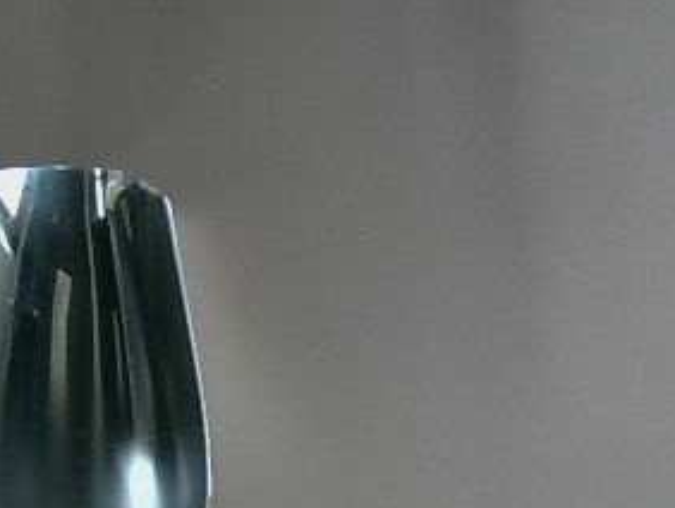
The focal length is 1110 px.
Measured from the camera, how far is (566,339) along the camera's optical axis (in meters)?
0.324

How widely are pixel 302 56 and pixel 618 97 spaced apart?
93 millimetres

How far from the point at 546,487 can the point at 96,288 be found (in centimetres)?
14.2

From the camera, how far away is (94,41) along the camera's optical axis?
33.0 cm

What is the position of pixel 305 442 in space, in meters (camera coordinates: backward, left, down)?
(-0.322, 0.010, 0.055)

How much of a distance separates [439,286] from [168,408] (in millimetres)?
86

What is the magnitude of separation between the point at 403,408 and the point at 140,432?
7.6cm

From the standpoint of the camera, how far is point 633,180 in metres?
0.328

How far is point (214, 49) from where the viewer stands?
1.084 ft

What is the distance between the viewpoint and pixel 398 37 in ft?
1.085

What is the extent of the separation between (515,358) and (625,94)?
8.4 centimetres

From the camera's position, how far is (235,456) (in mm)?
322

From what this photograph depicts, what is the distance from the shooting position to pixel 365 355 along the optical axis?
324mm

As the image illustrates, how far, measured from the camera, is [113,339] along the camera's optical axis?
30.9 cm

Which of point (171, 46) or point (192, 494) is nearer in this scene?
point (192, 494)

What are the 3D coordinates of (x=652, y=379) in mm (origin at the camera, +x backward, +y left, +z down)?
(-323, -93, 37)

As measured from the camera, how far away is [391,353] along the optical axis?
0.324 meters

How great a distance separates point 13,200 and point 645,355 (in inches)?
7.35

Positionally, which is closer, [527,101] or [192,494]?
[192,494]

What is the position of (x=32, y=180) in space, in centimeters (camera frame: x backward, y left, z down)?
(-31.6, 8.5, -2.0)
